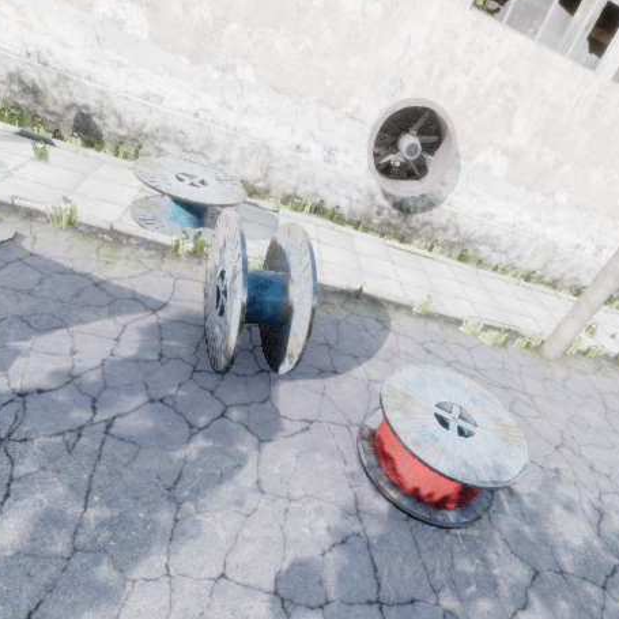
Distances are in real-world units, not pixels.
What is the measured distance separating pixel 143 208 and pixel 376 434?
6.65m

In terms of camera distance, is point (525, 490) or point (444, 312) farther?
point (444, 312)

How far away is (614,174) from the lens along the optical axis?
11943 mm

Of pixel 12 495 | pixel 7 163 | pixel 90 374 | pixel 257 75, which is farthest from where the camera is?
pixel 257 75

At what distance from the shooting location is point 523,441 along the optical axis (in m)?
5.33

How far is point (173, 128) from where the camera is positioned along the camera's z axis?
440 inches

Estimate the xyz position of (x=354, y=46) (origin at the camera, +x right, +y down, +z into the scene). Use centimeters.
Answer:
(107, -575, 1033)

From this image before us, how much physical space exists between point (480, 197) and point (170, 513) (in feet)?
37.1

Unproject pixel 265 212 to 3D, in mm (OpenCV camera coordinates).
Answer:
(-1010, -2332, 11368)

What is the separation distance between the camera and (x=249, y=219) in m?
10.7

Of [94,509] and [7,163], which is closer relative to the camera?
[94,509]

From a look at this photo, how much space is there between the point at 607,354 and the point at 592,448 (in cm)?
474

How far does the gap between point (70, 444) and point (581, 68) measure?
42.6ft

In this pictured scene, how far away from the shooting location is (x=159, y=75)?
1061 cm

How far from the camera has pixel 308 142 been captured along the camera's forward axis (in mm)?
11378

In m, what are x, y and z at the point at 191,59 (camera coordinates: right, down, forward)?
(-2.47, -5.33, 10.45)

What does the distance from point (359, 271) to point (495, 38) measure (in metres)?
6.09

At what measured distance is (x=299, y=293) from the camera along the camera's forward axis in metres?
5.61

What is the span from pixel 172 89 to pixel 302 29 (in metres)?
3.17

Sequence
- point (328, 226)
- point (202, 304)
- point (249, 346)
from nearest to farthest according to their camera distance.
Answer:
1. point (249, 346)
2. point (202, 304)
3. point (328, 226)

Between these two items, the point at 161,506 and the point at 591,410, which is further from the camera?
the point at 591,410

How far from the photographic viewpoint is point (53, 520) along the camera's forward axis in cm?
398

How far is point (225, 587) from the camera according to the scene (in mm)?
3818
